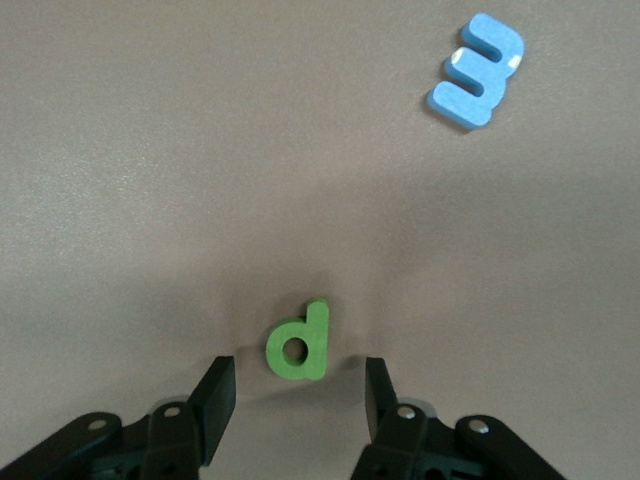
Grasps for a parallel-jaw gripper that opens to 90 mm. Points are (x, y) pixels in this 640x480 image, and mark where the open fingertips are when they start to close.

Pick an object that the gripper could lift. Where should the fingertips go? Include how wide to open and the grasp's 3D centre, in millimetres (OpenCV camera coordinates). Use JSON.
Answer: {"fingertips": [[239, 333], [353, 335]], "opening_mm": 46, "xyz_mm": [-11, 37, 158]}

